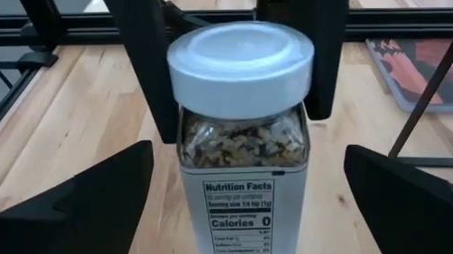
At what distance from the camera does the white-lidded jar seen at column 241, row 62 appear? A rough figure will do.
Approximately 79 millimeters.
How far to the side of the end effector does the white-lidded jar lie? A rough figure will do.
Left 6 millimeters.
